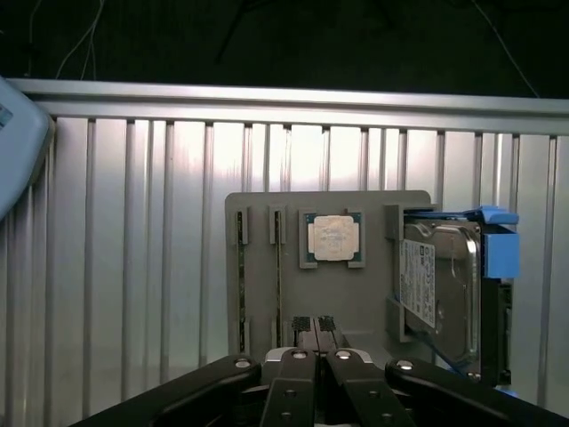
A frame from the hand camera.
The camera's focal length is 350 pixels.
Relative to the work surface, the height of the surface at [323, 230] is 0.022 m.
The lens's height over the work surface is 0.358 m.
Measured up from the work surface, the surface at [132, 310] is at 0.000 m.
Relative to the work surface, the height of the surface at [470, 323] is 0.149 m.
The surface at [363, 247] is 0.019 m above the work surface.
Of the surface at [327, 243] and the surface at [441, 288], the surface at [441, 288] is higher.
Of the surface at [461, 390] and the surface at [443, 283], the surface at [461, 390] is higher.
